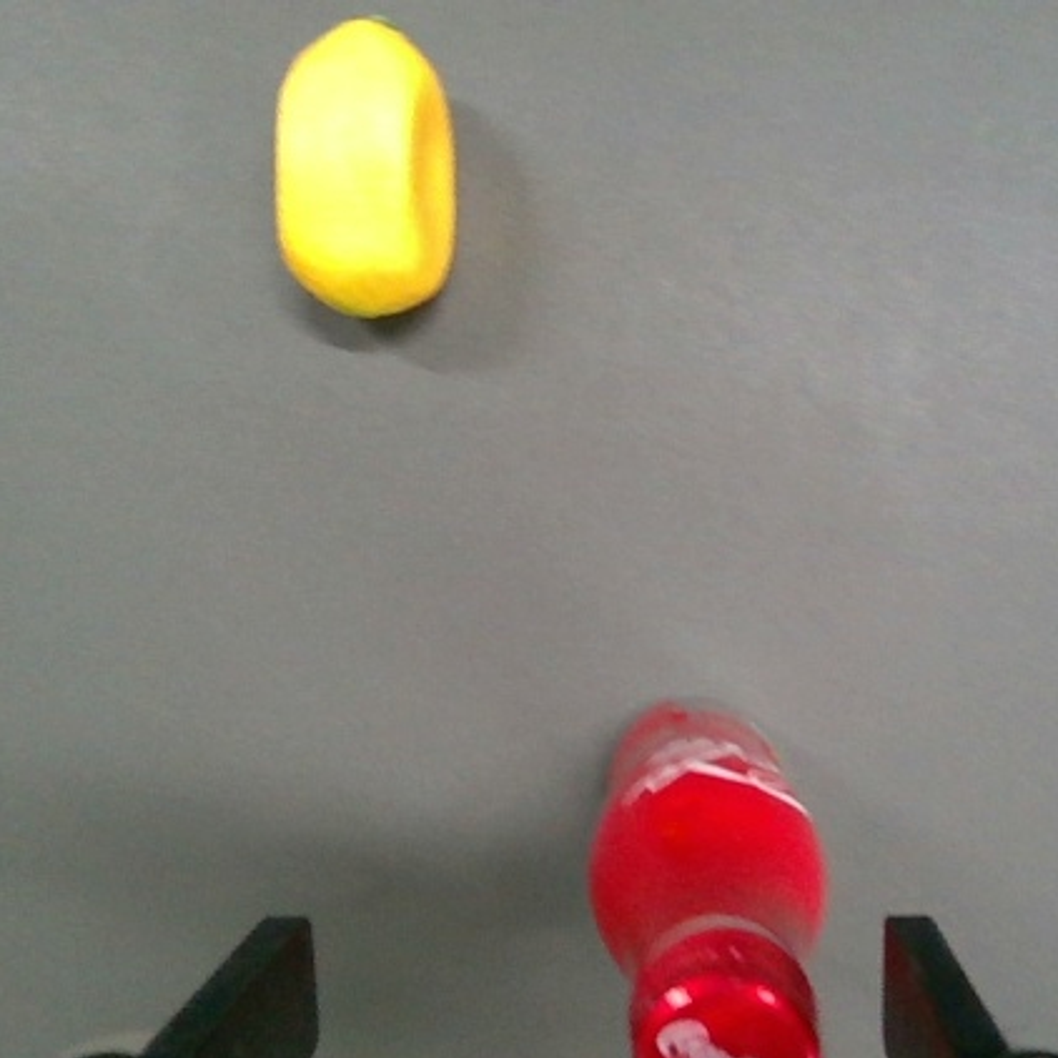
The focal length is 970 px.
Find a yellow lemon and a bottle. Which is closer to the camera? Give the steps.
Yellow lemon: pixel (367, 201), depth ≈ 26.4 cm
Bottle: pixel (705, 851), depth ≈ 18.1 cm
Comparison: 18.1 < 26.4
Answer: bottle
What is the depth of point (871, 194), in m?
0.309
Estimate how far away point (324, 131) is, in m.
0.259
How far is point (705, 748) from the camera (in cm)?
23.2
